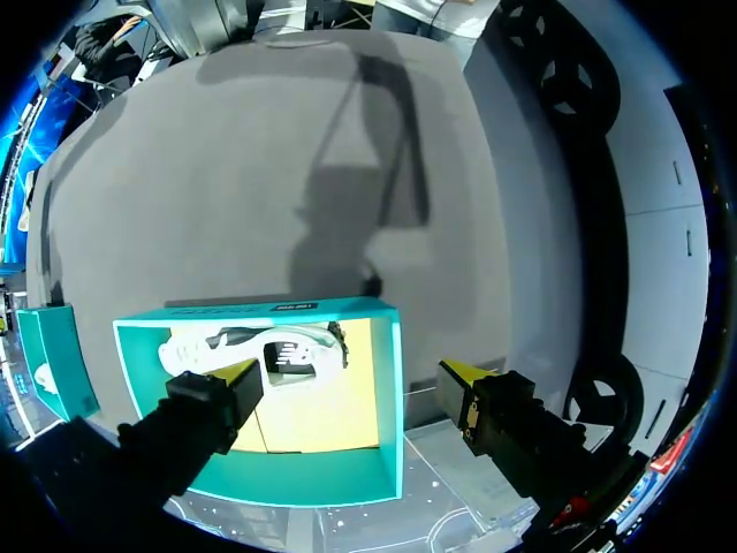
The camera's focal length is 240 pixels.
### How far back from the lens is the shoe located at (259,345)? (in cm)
~26.1 cm.

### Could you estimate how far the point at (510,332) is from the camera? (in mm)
~416 mm.

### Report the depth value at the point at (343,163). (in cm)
~36.6 cm.

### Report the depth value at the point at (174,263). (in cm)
~33.1 cm.

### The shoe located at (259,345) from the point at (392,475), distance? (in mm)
~268 mm.

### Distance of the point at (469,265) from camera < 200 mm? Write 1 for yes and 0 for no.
0

